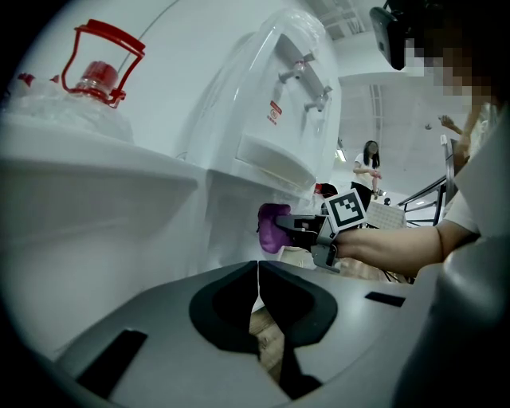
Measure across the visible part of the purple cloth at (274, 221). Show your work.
Actual size ≈ 11.9 cm
Edges: (274, 204), (276, 252)
Apparent size = √((276 - 274)² + (252 - 204)²) = 48 px
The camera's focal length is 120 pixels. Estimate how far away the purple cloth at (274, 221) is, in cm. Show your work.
Distance = focal length · actual size / apparent size = 120 · 11.9 / 48 = 29.8 cm
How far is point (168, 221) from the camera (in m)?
0.115
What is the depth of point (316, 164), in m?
0.329
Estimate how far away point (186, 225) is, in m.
0.132
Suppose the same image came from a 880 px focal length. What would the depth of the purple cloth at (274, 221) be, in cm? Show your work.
Distance = focal length · actual size / apparent size = 880 · 11.9 / 48 = 218.2 cm
